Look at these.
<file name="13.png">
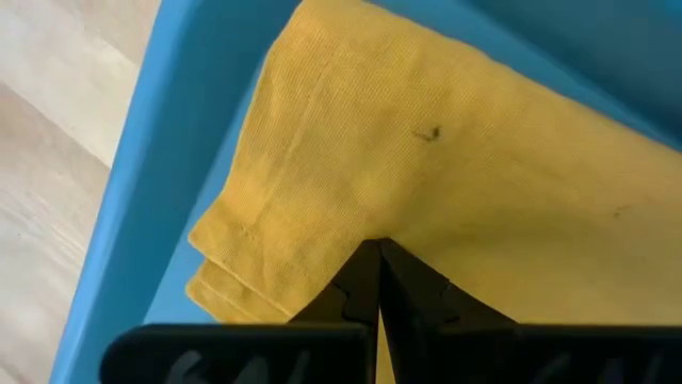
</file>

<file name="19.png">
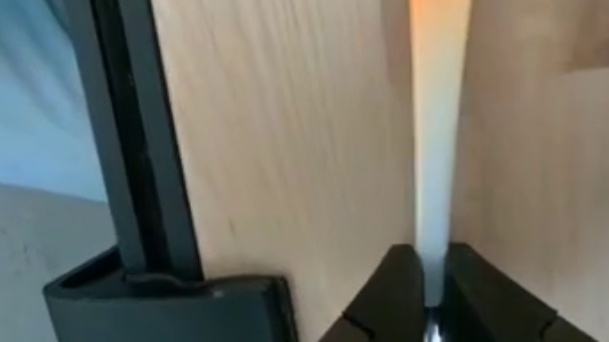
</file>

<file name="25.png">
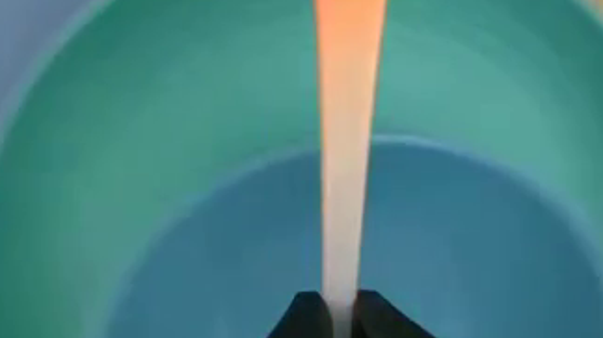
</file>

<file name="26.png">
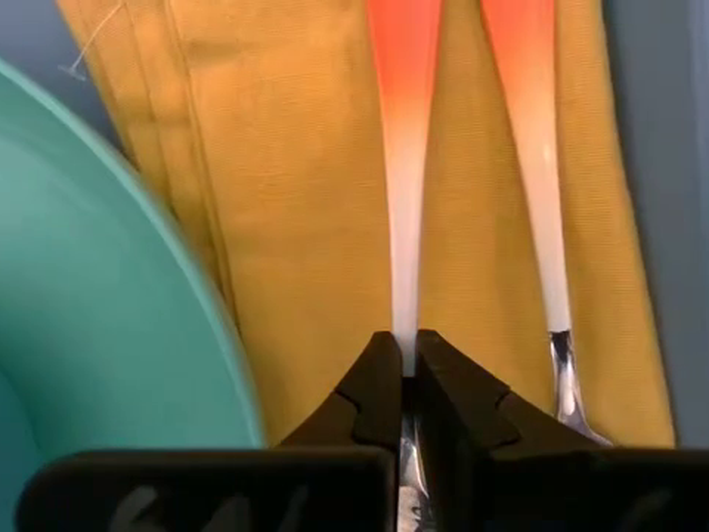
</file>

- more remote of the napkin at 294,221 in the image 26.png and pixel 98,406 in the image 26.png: pixel 98,406 in the image 26.png
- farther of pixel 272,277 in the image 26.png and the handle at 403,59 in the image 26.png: pixel 272,277 in the image 26.png
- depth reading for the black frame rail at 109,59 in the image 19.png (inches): 4.8
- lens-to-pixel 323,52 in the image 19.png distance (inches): 4.3
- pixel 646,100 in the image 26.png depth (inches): 4.1
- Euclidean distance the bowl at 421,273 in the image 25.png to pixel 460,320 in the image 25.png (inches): 1.0
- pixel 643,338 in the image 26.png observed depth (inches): 4.7
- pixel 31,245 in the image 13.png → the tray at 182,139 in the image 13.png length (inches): 4.7
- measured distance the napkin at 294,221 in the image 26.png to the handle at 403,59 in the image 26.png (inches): 1.9
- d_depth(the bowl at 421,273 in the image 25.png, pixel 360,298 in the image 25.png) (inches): 5.6
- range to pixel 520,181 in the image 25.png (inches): 9.3
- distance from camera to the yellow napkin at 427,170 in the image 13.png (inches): 3.5
